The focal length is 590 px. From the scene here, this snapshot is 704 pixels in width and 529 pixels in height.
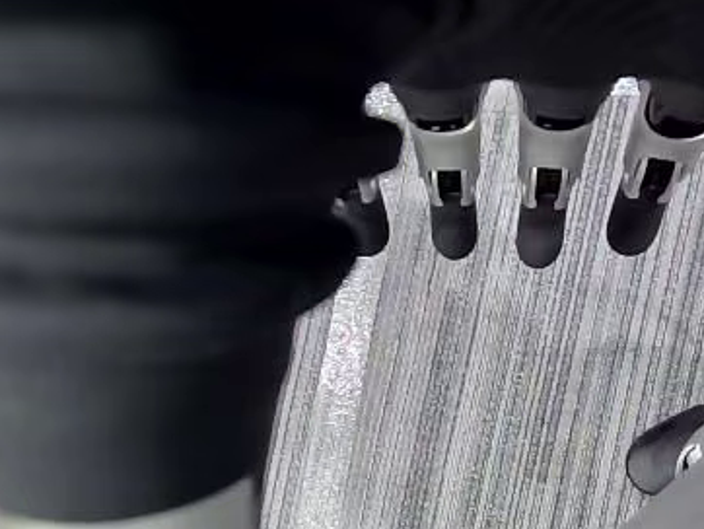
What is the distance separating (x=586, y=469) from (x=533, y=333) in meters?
0.147

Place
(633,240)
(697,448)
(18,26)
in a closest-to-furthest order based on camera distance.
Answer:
(18,26) → (633,240) → (697,448)

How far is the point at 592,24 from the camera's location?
78 mm

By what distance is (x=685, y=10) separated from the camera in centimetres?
7.5

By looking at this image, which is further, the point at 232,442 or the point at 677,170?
the point at 677,170

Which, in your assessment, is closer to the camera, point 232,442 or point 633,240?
point 232,442

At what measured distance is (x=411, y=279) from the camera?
0.658 m

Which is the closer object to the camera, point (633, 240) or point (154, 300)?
point (154, 300)

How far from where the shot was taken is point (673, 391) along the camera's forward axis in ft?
1.688

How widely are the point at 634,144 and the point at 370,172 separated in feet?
0.312

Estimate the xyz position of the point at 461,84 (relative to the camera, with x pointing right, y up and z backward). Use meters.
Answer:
(0.019, 0.031, -0.105)

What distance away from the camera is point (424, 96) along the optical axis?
0.124 m

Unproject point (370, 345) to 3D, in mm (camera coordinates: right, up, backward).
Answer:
(21, -92, -668)

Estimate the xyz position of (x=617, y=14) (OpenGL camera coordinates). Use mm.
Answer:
(34, 32, -76)

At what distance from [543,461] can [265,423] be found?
0.558 m

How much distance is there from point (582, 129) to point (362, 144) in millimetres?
93

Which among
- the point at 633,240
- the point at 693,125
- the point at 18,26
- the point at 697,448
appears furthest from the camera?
the point at 697,448

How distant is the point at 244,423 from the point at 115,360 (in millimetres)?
16

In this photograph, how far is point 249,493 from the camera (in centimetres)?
7.2

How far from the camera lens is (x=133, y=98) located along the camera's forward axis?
0.051 metres

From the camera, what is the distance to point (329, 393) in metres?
0.681

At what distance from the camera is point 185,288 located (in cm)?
5.8
